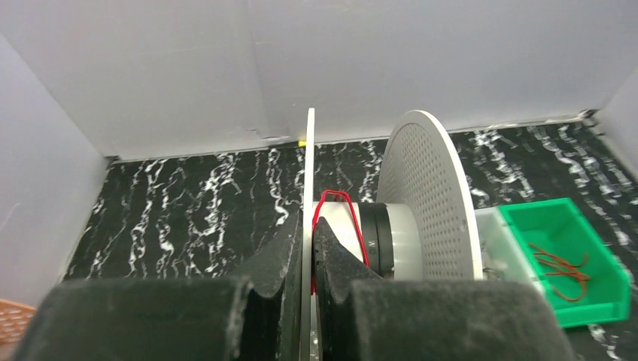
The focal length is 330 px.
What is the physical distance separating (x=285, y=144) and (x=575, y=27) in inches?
24.12

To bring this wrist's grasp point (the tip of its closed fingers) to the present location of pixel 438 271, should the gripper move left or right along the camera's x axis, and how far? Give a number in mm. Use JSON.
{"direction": "right", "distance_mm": 59}

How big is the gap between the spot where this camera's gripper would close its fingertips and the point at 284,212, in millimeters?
491

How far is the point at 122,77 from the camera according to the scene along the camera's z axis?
61.9 cm

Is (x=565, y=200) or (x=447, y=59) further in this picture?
(x=447, y=59)

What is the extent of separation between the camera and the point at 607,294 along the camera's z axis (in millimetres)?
464

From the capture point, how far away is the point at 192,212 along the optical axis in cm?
64.8

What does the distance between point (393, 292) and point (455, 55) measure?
2.321 ft

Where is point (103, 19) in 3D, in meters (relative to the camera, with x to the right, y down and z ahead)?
(-0.353, -0.277, 0.540)

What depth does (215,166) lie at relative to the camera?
2.376 feet

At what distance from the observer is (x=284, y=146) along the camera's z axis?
2.465 ft

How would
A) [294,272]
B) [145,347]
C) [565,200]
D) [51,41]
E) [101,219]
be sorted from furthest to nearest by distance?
[101,219] → [51,41] → [565,200] → [294,272] → [145,347]

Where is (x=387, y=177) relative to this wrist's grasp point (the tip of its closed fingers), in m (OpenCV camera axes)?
(0.056, -0.022, 0.089)

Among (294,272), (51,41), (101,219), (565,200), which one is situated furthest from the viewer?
(101,219)

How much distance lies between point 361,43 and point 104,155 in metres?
0.635

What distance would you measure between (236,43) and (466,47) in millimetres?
437

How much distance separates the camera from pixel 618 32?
0.620 m

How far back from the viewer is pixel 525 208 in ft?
1.699

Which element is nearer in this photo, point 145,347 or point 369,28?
point 145,347

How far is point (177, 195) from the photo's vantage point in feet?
2.228

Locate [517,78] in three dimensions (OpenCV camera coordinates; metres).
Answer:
(0.432, -0.222, 0.681)

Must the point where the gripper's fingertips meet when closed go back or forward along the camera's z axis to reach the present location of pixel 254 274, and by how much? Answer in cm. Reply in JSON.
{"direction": "back", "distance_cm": 6.7}

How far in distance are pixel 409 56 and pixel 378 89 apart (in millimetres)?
88

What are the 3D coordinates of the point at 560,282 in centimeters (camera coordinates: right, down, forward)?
(39.2, 15.7, 51.0)

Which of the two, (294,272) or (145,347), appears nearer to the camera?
(145,347)

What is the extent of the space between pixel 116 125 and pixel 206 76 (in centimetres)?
24.2

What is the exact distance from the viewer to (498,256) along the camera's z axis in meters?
0.511
